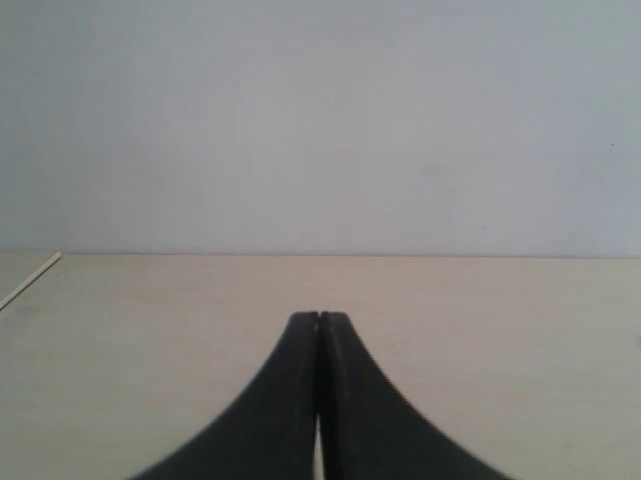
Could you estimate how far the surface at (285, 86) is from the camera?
579mm

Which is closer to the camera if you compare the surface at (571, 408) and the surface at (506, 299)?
the surface at (571, 408)

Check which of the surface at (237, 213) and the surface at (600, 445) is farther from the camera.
the surface at (237, 213)

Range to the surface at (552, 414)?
407mm

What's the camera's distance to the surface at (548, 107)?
585mm

